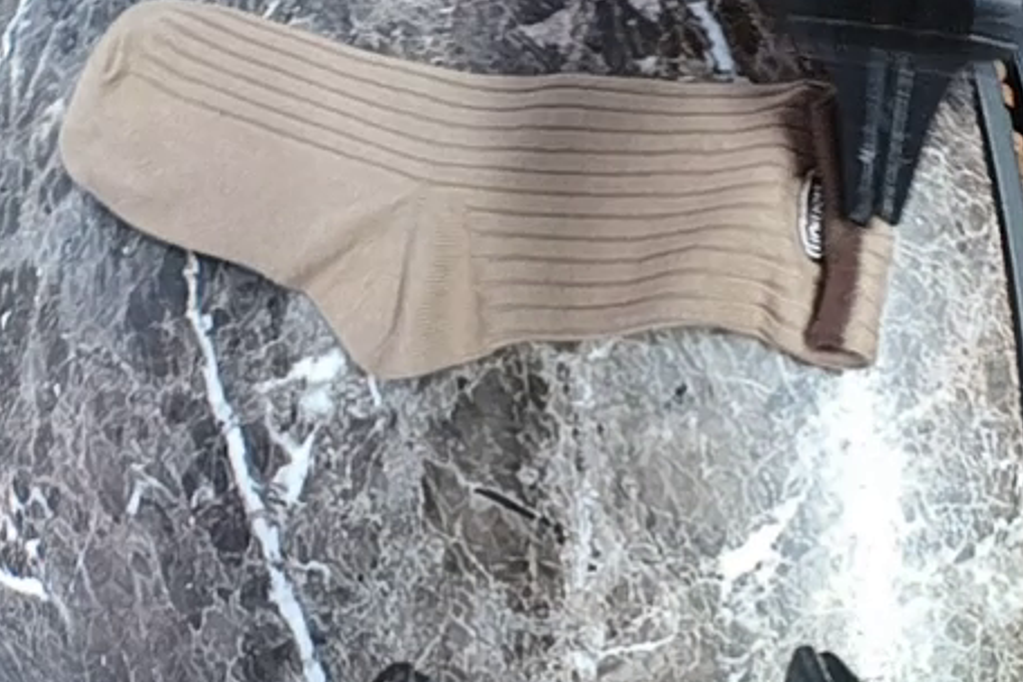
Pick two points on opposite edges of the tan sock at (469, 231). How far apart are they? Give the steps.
Physical size: about 8.2 cm
Edge pixels: (452, 365), (491, 76)
Apparent size = sqrt((491 - 452)^2 + (365 - 76)^2) = 292 px
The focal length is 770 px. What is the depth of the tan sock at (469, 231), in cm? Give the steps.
Distance from the camera = focal length * physical size / apparent size = 770 * 8.2 / 292 = 21.6 cm
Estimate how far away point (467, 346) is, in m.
0.198
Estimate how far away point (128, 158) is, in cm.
20.9
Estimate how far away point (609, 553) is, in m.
0.189
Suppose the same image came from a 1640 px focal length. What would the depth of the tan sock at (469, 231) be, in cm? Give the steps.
Distance from the camera = focal length * physical size / apparent size = 1640 * 8.2 / 292 = 46.1 cm
